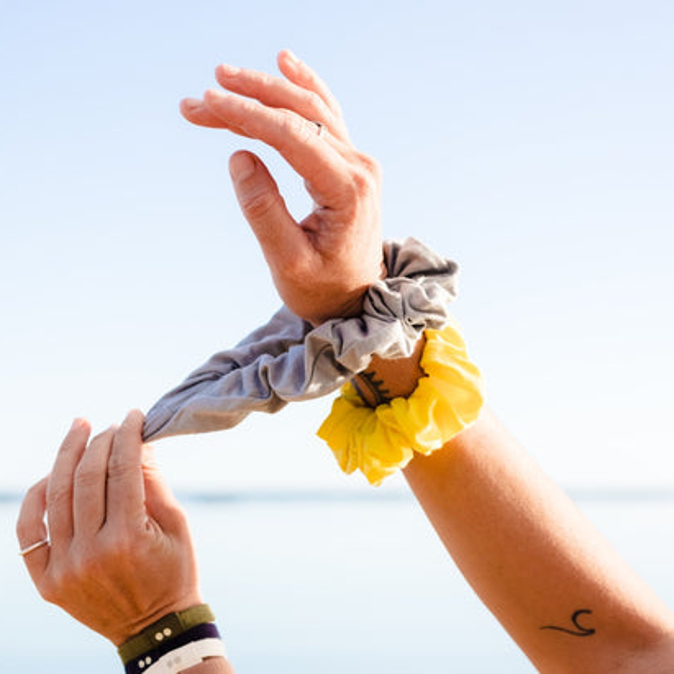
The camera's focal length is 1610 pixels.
The depth of the gray scrunchie seen at column 312, row 350 is 0.902 metres.
From the viewpoint of this photo, the yellow scrunchie seen at column 410, row 414 is 0.929 metres away.
The actual distance between the dark green wristband seen at column 164, row 630 and the yellow scrunchie seen at column 410, row 414 is close to 0.189 metres.
